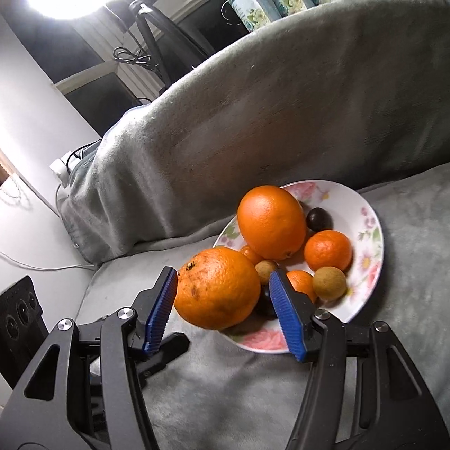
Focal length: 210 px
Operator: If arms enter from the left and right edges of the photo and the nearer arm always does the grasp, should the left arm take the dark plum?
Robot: No
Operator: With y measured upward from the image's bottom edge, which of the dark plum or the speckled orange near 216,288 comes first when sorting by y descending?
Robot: The dark plum
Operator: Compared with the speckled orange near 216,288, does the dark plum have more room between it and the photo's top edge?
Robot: No
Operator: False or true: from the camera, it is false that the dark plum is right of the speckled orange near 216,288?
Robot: False
